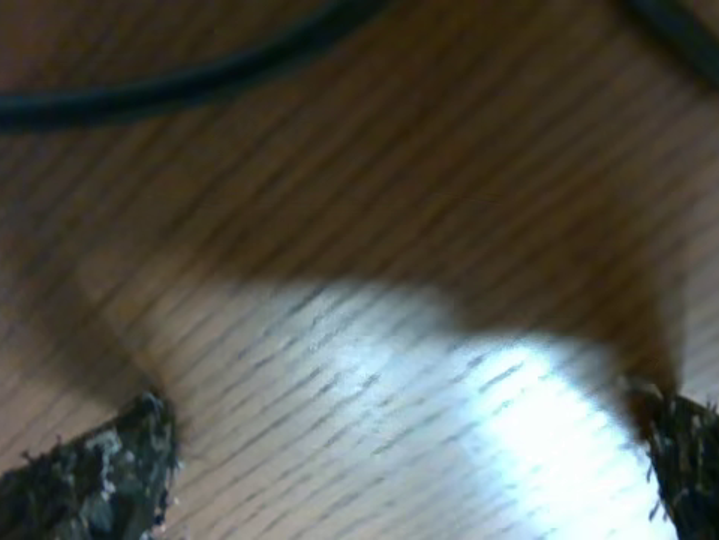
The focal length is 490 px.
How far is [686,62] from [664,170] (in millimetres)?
16

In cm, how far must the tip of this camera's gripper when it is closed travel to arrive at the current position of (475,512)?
2.8

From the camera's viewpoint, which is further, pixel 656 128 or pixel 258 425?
pixel 258 425

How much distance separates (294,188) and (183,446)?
0.198 ft

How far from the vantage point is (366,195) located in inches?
3.05

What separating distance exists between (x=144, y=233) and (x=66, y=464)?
0.04m

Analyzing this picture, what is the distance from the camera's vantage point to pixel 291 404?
3.77 inches

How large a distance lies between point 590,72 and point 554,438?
0.07m

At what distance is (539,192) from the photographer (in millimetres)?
75

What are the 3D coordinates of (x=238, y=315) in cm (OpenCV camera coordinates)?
(-2.1, 0.8, 8.8)

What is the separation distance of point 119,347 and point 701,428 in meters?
0.10

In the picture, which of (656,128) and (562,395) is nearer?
(656,128)

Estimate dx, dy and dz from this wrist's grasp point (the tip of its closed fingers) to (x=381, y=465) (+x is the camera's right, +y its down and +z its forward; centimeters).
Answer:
(-0.3, 0.6, 0.6)

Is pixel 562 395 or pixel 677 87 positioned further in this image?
pixel 562 395

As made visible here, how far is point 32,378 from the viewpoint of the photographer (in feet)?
0.32

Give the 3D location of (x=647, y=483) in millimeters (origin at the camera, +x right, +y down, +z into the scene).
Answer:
(61, 46, 98)

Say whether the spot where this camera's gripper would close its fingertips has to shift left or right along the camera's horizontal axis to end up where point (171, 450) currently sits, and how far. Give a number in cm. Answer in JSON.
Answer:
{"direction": "left", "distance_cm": 4.5}

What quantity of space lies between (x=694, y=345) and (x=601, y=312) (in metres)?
0.02

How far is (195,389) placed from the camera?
0.315 feet

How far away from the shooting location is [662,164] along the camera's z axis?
72mm

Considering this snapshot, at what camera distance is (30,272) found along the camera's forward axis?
0.09 m

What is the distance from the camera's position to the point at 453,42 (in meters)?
0.07

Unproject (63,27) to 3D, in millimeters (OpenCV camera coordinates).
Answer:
(-41, -34, 71)

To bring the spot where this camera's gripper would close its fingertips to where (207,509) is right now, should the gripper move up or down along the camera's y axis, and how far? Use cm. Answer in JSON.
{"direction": "down", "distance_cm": 1.8}

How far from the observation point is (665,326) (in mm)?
83
